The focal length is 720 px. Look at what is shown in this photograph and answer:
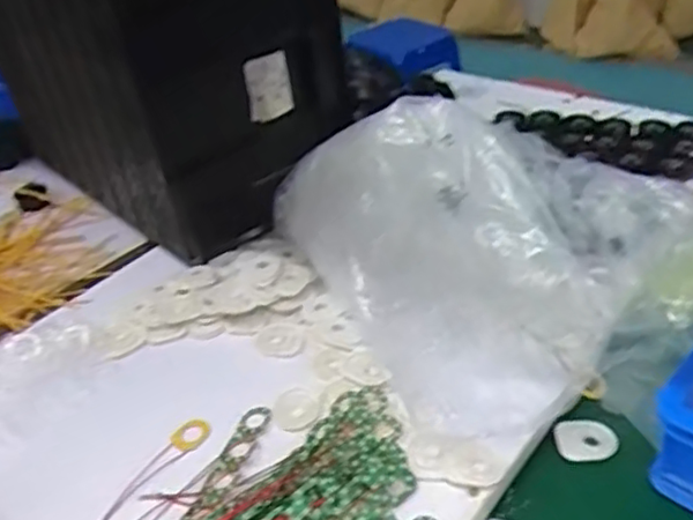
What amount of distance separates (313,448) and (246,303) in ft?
0.782

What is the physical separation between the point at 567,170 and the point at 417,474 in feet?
1.504

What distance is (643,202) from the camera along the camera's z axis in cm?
79.2

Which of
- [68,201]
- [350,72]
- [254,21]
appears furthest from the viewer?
[350,72]

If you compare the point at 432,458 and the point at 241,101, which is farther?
the point at 241,101

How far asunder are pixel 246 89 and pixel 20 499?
1.733ft

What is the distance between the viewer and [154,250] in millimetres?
1032

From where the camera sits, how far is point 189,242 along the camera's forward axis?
3.316 ft

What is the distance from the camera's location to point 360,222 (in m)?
0.886

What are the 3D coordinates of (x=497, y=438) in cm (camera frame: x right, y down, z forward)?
(14.4, 17.0, 68.2)

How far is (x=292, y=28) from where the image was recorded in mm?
890

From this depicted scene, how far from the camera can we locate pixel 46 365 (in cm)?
84.1

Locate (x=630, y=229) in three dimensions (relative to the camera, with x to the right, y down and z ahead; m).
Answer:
(0.325, -0.035, 0.816)

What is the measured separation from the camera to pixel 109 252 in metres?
1.062

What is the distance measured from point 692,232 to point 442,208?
295 mm

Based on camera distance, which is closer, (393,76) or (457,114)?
(457,114)

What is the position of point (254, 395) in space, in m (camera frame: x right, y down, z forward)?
(-0.099, 0.147, 0.788)

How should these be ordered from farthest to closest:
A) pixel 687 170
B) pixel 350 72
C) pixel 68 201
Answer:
pixel 350 72
pixel 68 201
pixel 687 170

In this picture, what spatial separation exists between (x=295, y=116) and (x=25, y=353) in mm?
445

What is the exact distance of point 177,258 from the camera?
39.68 inches

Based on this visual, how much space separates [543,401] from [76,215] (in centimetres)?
79.4

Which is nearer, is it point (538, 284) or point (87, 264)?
point (538, 284)

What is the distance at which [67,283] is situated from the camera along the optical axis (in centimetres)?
102.3
